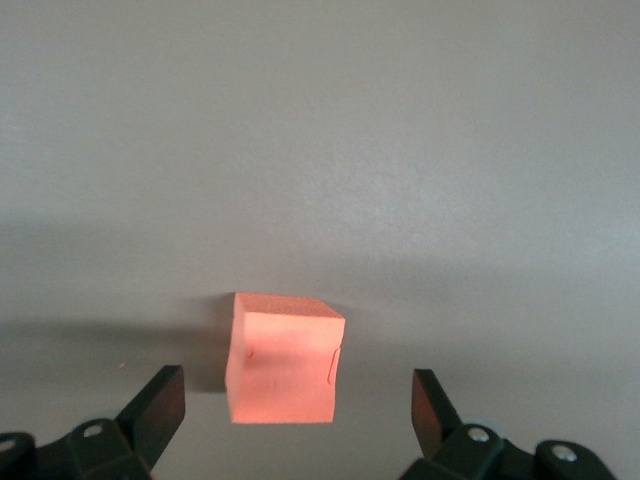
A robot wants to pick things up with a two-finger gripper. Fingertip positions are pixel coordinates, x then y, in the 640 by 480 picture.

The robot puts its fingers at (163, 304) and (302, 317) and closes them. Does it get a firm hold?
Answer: No

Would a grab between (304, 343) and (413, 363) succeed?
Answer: No

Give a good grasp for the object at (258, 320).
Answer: [[218, 348], [340, 354]]

